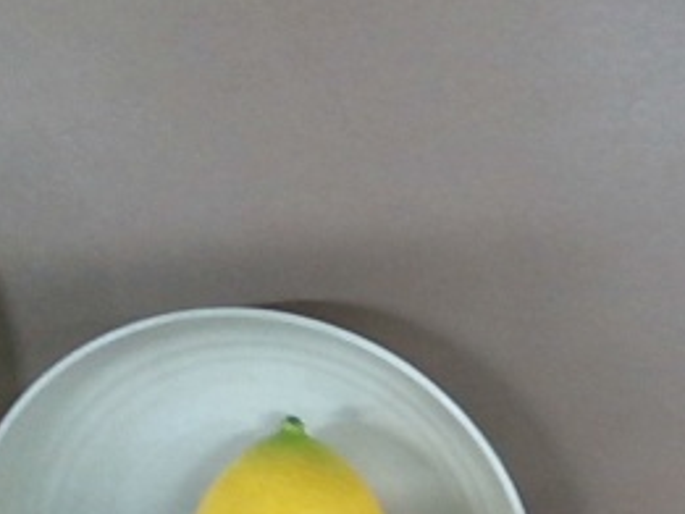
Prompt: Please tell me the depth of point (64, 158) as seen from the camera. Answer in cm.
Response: Its depth is about 37.0 cm.

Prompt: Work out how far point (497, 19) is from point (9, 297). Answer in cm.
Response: Around 19.5 cm.

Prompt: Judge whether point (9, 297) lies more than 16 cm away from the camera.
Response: yes

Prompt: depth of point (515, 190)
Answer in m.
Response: Approximately 0.337 m.

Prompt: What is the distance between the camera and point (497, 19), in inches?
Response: Around 13.2 in.

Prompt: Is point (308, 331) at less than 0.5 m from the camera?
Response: yes

